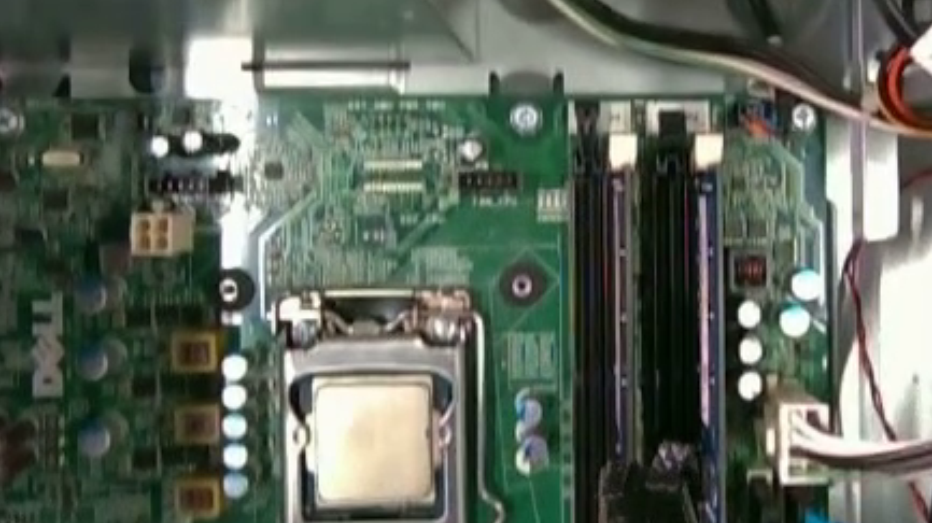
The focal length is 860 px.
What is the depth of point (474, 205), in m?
0.22
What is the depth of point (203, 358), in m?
0.21
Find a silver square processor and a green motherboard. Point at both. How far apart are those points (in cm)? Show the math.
Silver square processor: at (371, 453), depth ≈ 21.4 cm
Green motherboard: at (246, 360), depth ≈ 21.6 cm
Offset across the image ≈ 3.9 cm
Depth offset = 21.6 - 21.4 = 0.2 cm
Total distance = √(offset across the image² + depth offset²) = √(3.9² + 0.2²) = 3.9 cm
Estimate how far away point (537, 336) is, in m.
0.22
